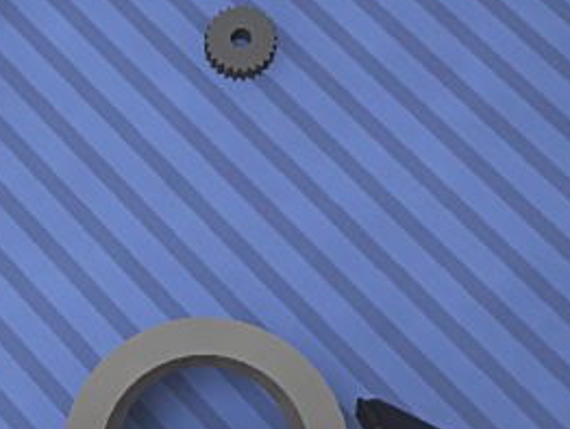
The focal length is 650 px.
> depth of the gear at (240, 29)
roughly 32.1 cm
> what depth is the surface at (294, 244) at
roughly 30.0 cm
> In this picture, how far from the camera is the surface at (331, 336)?
roughly 28.8 cm
> distance camera the surface at (20, 44)
roughly 31.4 cm
> What depth would a depth sensor at the camera report for the surface at (53, 358)?
roughly 27.0 cm
> Please give distance of the surface at (447, 11) from the gear at (240, 29).
roughly 9.8 cm
